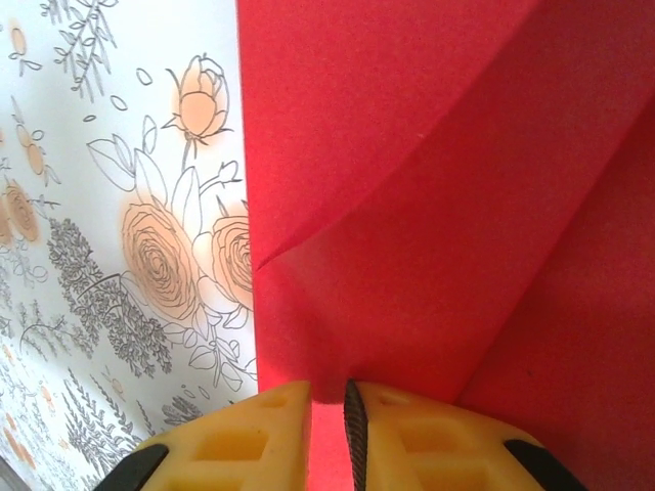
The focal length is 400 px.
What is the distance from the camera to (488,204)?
0.062 m

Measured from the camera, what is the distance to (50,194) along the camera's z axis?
6.17 inches

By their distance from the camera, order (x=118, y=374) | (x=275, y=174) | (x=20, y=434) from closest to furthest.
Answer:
(x=275, y=174) → (x=118, y=374) → (x=20, y=434)

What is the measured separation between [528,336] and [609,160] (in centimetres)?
3.0

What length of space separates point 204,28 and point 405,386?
8.6 centimetres

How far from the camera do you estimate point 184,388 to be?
0.142 m

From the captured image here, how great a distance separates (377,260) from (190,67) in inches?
2.39

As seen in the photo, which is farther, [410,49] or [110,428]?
[110,428]

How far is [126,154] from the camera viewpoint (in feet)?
0.382

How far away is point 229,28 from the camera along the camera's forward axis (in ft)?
0.263

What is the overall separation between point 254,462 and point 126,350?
0.126m

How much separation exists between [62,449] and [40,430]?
4.0cm

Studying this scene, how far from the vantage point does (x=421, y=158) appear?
65 mm

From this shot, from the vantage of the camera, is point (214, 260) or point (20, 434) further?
point (20, 434)

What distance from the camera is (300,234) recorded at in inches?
3.33

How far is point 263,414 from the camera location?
73 mm

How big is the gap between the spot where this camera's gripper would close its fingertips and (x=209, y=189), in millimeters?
59

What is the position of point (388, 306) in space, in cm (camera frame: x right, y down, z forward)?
(1.1, 1.2, 7.8)

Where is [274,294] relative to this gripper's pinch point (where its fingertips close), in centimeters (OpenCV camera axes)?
(-1.4, -2.4, 0.1)

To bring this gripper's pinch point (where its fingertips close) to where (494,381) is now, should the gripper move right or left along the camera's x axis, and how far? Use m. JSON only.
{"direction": "right", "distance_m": 0.029}

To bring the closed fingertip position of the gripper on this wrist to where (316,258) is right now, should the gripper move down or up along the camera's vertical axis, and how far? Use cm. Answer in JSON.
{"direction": "up", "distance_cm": 3.3}

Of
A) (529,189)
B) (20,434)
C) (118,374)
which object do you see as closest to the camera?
(529,189)

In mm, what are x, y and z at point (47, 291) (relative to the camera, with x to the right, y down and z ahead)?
(-139, 23, 195)

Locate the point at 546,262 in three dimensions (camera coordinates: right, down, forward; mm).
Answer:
(33, 3, 61)

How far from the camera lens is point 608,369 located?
0.201 feet

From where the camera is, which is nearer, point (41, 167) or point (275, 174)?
point (275, 174)
